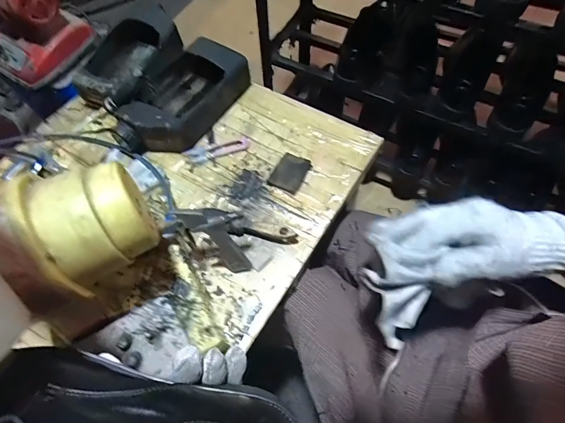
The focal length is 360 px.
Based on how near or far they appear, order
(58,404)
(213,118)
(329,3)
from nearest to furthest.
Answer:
(58,404) → (213,118) → (329,3)

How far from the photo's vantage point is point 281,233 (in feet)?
1.545

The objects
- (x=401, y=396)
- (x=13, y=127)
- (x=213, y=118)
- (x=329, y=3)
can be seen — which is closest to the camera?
(x=401, y=396)

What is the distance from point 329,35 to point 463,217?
2.842ft

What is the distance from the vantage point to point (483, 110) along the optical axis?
0.802 metres

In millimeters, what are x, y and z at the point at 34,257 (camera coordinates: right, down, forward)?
(-191, 36, 275)

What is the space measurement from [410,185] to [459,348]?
0.719 m

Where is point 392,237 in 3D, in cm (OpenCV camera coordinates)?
(10.7, 2.5, 34.8)

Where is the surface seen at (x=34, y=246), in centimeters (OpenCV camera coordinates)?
(-19.1, 2.7, 27.6)

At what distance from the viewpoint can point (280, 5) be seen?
802 millimetres

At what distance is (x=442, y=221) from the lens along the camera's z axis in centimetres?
32.9

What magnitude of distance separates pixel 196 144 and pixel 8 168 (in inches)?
11.69

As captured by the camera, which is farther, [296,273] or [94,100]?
[94,100]

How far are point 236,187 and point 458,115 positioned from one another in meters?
0.502

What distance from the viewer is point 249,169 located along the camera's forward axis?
55.0 cm

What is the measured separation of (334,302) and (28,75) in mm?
875

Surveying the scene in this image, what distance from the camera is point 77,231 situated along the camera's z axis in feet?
0.954

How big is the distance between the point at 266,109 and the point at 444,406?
1.567 feet

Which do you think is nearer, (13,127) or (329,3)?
(329,3)

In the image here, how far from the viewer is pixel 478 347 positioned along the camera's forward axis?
15.65 inches

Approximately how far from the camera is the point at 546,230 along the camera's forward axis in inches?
12.13

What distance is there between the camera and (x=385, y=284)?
30.3cm

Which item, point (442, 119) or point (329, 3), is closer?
point (442, 119)
